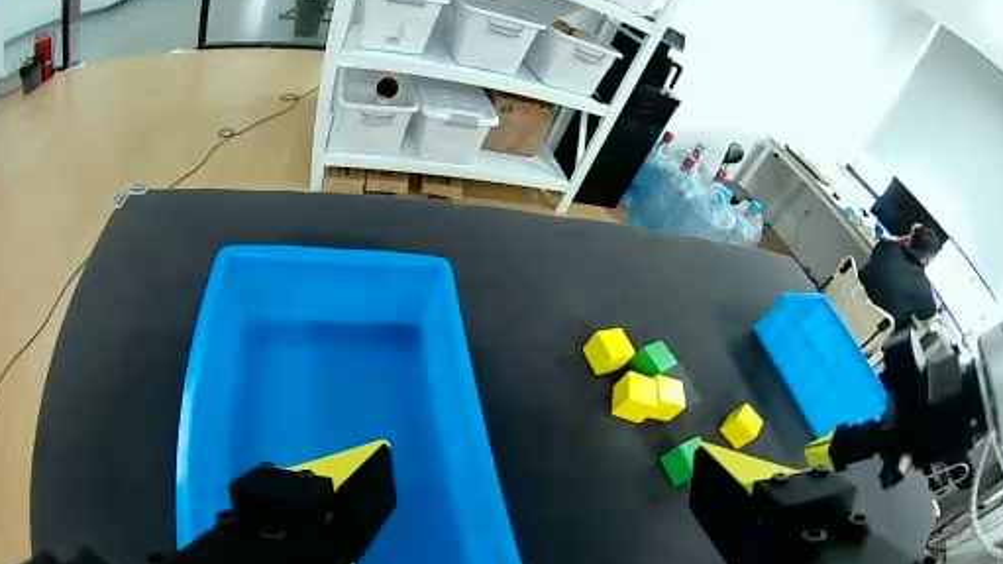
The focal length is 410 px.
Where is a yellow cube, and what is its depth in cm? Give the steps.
Pixel: (607, 348)
Edges: (587, 360), (629, 339)
Size in pixels = √((629 − 587)² + (360 − 339)²) = 47 px
Actual size ≈ 4.4 cm
Depth = focal length × actual size / size in pixels = 410 × 4.4 / 47 = 38.4 cm
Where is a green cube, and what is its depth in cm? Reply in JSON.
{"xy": [654, 358], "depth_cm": 37.7}
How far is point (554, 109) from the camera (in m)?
1.64
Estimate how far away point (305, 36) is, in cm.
195.1
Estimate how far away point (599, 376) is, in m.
0.38
